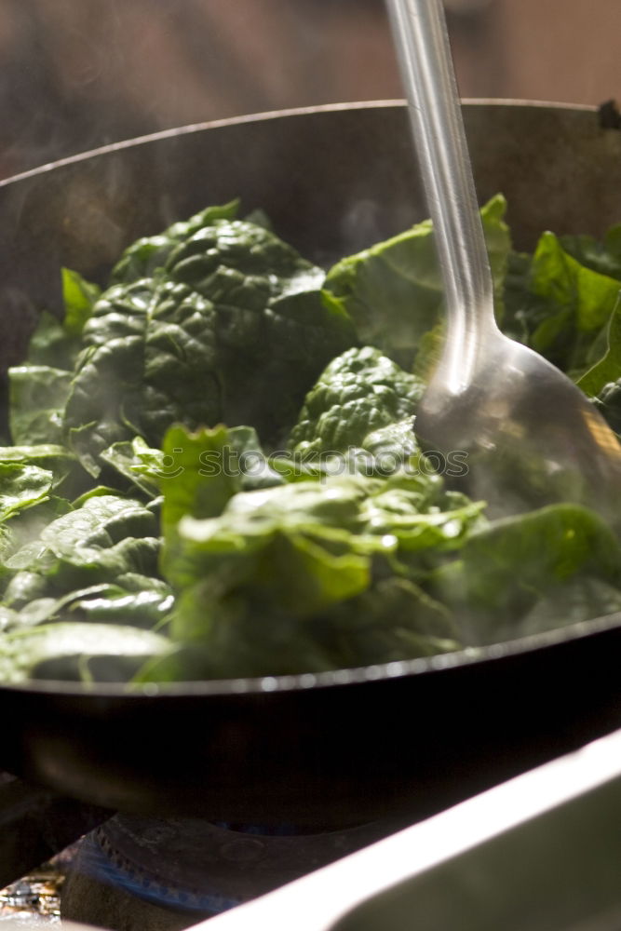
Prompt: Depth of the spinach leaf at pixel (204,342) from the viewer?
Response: 46.5 centimeters

